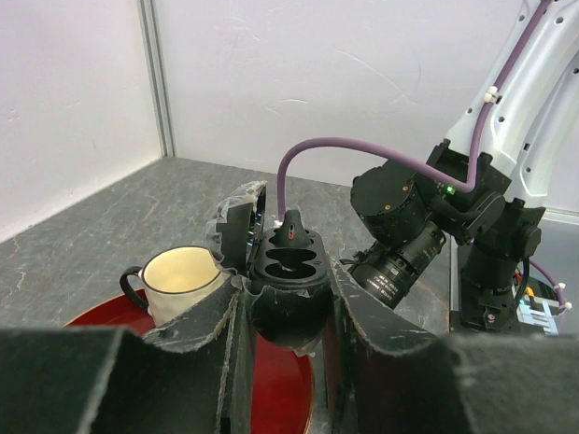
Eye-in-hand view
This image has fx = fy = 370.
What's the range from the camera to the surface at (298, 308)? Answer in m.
0.093 meters

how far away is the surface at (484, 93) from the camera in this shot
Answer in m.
0.352 meters

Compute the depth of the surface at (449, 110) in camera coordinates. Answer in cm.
71.6 centimeters

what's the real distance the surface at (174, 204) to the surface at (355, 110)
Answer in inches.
16.7 inches

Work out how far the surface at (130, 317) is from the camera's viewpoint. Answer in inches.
18.1 inches

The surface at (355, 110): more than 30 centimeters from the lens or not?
Yes

